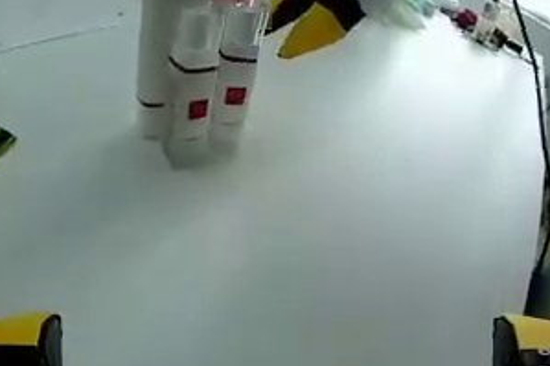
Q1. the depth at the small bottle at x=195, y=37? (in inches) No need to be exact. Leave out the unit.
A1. 9

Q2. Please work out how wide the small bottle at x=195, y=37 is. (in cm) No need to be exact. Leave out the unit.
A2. 3

